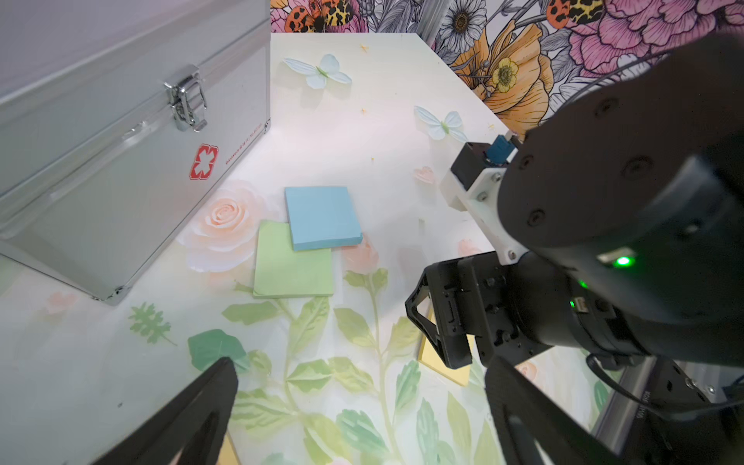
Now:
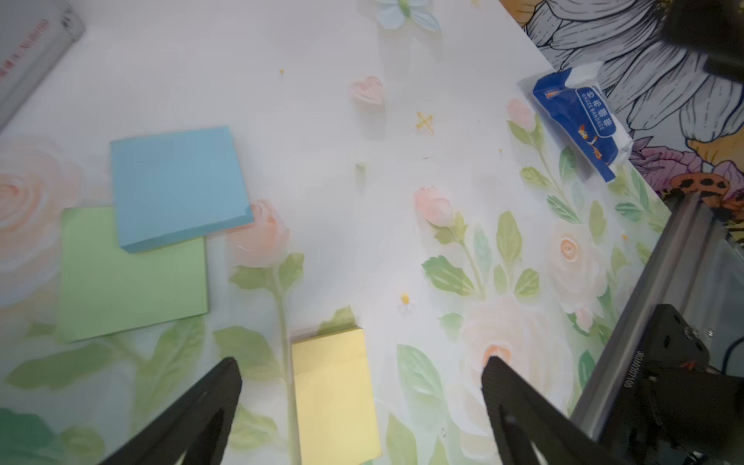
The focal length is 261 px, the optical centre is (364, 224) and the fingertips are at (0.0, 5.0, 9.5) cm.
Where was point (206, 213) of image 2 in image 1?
[338, 233]
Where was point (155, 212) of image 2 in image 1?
[311, 228]
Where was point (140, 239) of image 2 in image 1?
[303, 241]
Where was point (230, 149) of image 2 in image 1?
[348, 199]
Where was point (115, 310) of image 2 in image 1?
[281, 283]
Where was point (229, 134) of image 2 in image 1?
[347, 190]
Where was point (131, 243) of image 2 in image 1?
[299, 242]
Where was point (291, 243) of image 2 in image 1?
[380, 262]
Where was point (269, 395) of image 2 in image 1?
[367, 358]
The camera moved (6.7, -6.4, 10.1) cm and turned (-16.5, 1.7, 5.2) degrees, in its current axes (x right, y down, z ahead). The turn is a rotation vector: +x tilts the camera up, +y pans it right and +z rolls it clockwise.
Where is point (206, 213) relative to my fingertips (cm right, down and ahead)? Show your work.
Match in image 1: (338, 233)
Lens distortion: small
Without the rotation = (338, 233) rotated by (16.5, -1.7, -5.2) degrees = (327, 159)
Shift in x = 327 - 206 = 121 px
Pixels from centre = 327 - 364 = -37 px
Depth = (focal length · move right - pixels from centre · move ahead) / shift = (261 · 6.7 - (-37) · 10.1) / 121 = (1748.7 - (-373.7)) / 121 = 2122.4 / 121 = 17.5 cm
Right of the camera = (x - centre x) · depth / focal length = (206 - 364) · 17.5 / 261 = -10.6 cm
Down from the camera = (y - centre y) · depth / focal length = (213 - 224) · 17.5 / 261 = -0.7 cm
Offset = (right, down, depth) - fingertips = (-10.6, -0.7, 17.5) - (0.0, 5.0, 9.5) = (-10.6, -5.7, 8.0) cm
Would the fingertips close on that exact spot? no
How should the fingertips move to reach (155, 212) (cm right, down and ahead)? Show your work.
Match in image 1: (311, 228)
Lens distortion: small
Without the rotation = (311, 228) rotated by (16.5, -1.7, -5.2) degrees = (298, 156)
Shift in x = 298 - 155 = 143 px
Pixels from centre = 298 - 364 = -66 px
Depth = (focal length · move right - pixels from centre · move ahead) / shift = (261 · 6.7 - (-66) · 10.1) / 143 = (1748.7 - (-666.6)) / 143 = 2415.3 / 143 = 16.9 cm
Right of the camera = (x - centre x) · depth / focal length = (155 - 364) · 16.9 / 261 = -13.5 cm
Down from the camera = (y - centre y) · depth / focal length = (212 - 224) · 16.9 / 261 = -0.8 cm
Offset = (right, down, depth) - fingertips = (-13.5, -0.8, 16.9) - (0.0, 5.0, 9.5) = (-13.5, -5.8, 7.4) cm
Would the fingertips close on that exact spot? no
